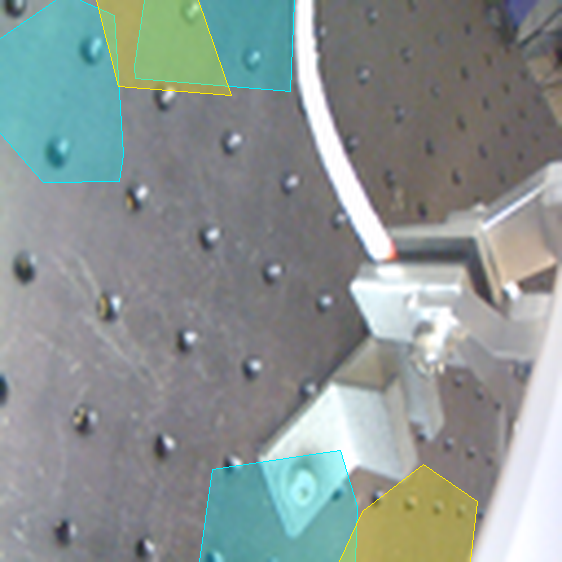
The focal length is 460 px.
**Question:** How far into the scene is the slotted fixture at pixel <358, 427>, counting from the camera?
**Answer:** 15.9 cm.

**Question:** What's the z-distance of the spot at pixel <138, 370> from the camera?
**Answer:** 12.4 cm.

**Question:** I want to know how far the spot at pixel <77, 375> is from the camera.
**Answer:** 11.3 cm.

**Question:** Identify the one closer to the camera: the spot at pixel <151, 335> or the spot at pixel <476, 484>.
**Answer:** The spot at pixel <151, 335>.

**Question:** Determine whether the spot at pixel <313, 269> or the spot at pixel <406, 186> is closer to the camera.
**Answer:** The spot at pixel <313, 269>.

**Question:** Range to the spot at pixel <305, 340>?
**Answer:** 16.0 cm.

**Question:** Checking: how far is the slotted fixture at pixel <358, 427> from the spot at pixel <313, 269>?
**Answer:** 4.5 cm.

